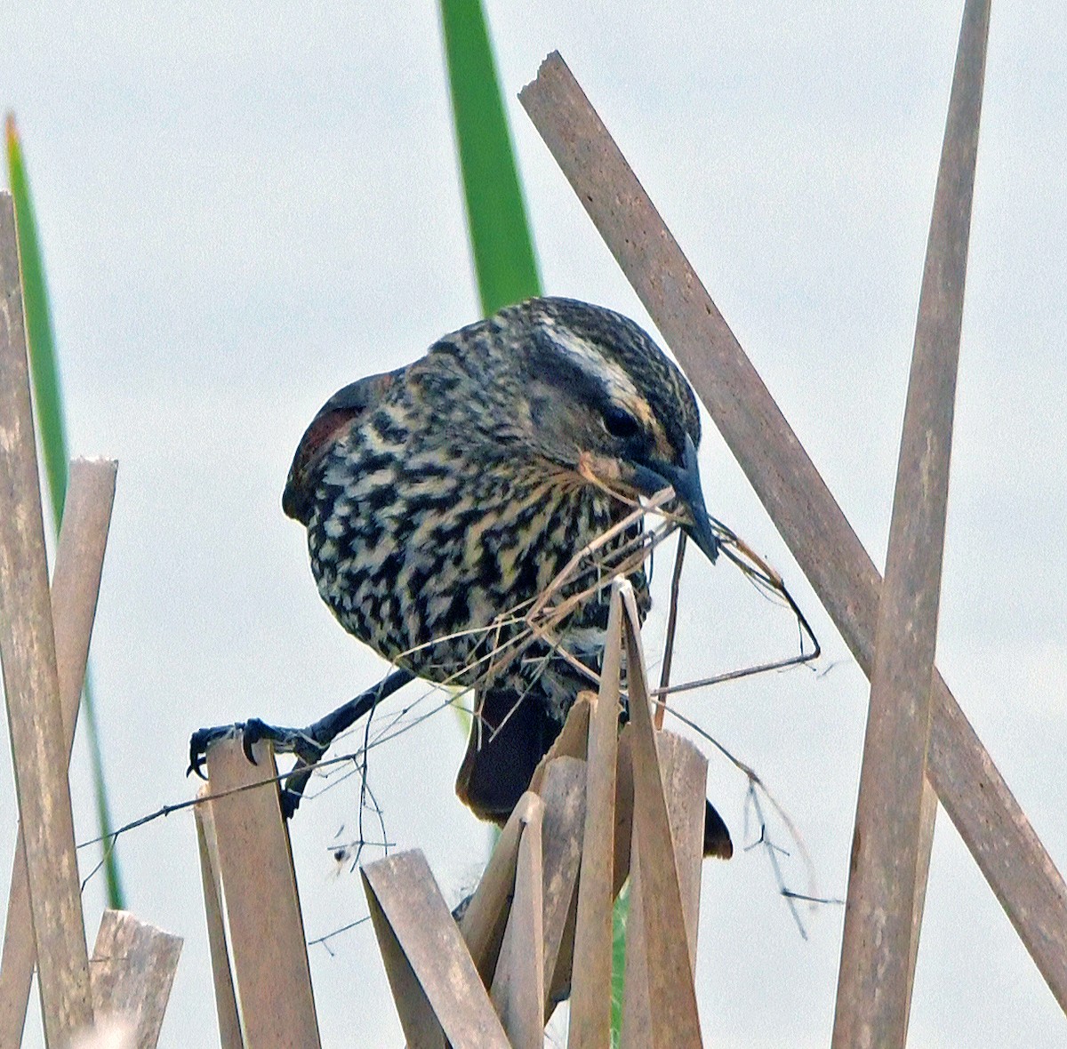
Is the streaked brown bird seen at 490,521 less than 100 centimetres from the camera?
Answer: Yes.
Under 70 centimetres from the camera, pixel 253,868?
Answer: Yes.
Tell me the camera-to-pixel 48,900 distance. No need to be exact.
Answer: 36 centimetres.
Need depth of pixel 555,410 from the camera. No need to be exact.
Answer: 48 centimetres.
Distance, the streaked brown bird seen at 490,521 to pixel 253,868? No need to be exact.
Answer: 11 centimetres.
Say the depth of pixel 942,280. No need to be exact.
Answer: 35 centimetres.
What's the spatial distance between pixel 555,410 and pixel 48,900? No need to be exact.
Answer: 15 centimetres.
